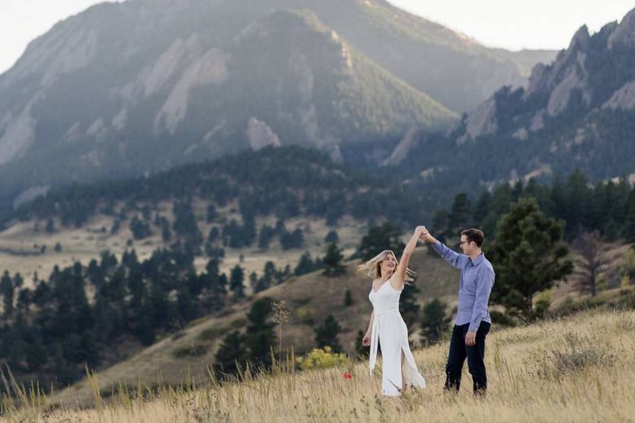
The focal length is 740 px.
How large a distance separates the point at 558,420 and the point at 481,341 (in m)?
2.62

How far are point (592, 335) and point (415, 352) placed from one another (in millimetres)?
6486

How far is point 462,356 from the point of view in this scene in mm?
9979

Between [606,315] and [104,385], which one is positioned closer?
[606,315]

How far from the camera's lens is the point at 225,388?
10809mm

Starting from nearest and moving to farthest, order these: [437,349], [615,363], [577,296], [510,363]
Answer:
[615,363] → [510,363] → [437,349] → [577,296]

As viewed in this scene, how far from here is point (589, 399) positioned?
7.91 m

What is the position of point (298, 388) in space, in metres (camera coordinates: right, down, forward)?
(-0.29, 2.70, 11.37)

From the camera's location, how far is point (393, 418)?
25.6 feet

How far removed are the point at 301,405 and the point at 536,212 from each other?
3843cm

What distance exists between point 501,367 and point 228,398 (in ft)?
15.8

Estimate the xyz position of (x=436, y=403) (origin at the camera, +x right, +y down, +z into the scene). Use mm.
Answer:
(1410, 2276, 8858)

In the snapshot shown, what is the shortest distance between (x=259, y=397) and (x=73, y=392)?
7041 centimetres

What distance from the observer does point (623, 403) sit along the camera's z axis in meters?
7.42

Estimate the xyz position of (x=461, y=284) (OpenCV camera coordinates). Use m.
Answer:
(1.95, 1.00, 10.08)

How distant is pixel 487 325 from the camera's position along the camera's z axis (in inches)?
383

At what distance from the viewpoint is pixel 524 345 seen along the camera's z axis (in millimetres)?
15604

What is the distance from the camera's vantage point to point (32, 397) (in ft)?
28.3

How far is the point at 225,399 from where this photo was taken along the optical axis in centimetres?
1033

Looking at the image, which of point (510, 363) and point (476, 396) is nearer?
point (476, 396)

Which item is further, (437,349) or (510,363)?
(437,349)

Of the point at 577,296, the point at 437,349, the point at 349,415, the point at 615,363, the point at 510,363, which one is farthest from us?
the point at 577,296

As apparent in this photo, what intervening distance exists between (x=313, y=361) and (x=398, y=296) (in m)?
38.8
